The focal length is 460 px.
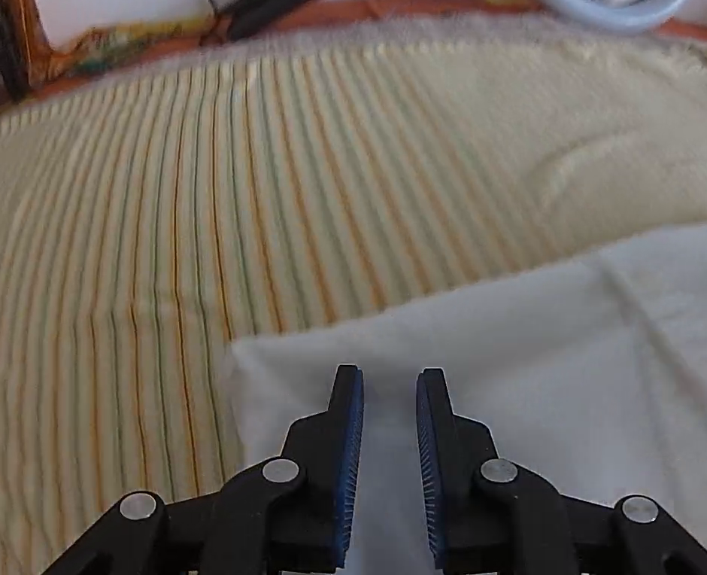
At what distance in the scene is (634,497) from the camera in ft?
0.201

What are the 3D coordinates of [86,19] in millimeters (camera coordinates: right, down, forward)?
(-224, -213, 285)

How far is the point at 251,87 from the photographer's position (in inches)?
9.52

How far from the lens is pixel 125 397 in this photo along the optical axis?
13.6 cm

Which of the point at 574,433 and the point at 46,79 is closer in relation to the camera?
the point at 574,433

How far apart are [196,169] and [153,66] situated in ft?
0.452

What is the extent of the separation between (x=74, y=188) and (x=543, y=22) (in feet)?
1.173

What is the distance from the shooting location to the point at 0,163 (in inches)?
8.53

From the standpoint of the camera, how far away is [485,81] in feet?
0.805

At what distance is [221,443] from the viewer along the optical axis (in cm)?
12.7

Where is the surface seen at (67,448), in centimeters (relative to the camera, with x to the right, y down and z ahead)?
(-9.4, 5.3, 12.3)

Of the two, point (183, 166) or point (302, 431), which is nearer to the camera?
point (302, 431)

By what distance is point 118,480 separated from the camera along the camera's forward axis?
11.9 centimetres

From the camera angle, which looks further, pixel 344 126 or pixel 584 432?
pixel 344 126

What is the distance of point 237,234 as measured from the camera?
177 millimetres

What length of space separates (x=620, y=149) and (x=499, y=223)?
0.100 m

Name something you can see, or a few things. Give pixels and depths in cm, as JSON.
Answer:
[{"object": "striped bedsheet", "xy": [85, 279], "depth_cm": 16.4}]

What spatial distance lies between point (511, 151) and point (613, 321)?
0.349 feet
